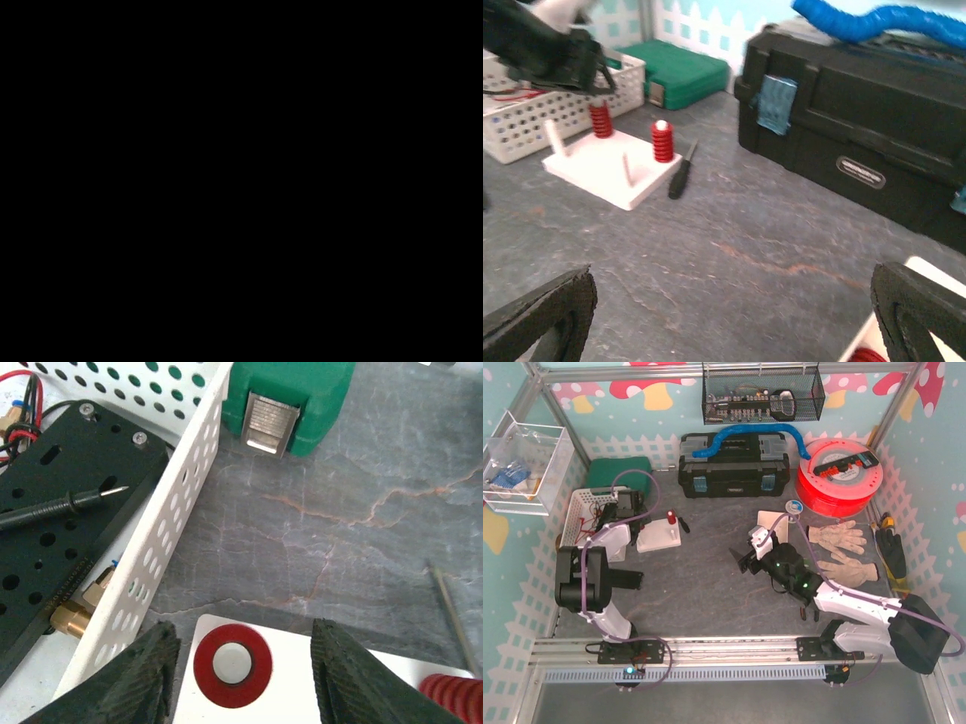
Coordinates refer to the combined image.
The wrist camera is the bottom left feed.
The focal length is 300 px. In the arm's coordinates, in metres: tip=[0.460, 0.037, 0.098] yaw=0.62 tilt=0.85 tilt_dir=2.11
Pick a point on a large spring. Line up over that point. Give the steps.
Large spring: pixel (457, 697)
Where the gripper would land: (244, 652)
Error right in the image ≈ 0.102 m
Error up in the image ≈ -0.019 m
Image right, in the arm's axes = (cos(yaw), sin(yaw)) = (cos(0.62), sin(0.62)) = (0.814, 0.581)
Image up, in the arm's axes = (-sin(yaw), cos(yaw)) = (-0.581, 0.814)
Move = error right × image right + error up × image up = 0.102 × (0.814, 0.581) + (-0.019) × (-0.581, 0.814) = (0.094, 0.044) m
Target = tip + move = (0.460, 0.037) + (0.094, 0.044) = (0.554, 0.081) m
Length of the move = √(0.094² + 0.044²) = 0.104 m
Lined up before moving (within 0.02 m)? 0.104 ≥ 0.02, so no
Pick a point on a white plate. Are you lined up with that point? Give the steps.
White plate: pixel (294, 681)
Where the gripper would land: (244, 652)
Error right in the image ≈ 0.031 m
Error up in the image ≈ -0.012 m
Image right, in the arm's axes = (cos(yaw), sin(yaw)) = (cos(0.62), sin(0.62)) = (0.814, 0.581)
Image up, in the arm's axes = (-sin(yaw), cos(yaw)) = (-0.581, 0.814)
Move = error right × image right + error up × image up = 0.031 × (0.814, 0.581) + (-0.012) × (-0.581, 0.814) = (0.032, 0.008) m
Target = tip + move = (0.460, 0.037) + (0.032, 0.008) = (0.492, 0.045) m
Length of the move = √(0.032² + 0.008²) = 0.033 m
Lined up (within 0.02 m)? 0.033 ≥ 0.02, so no
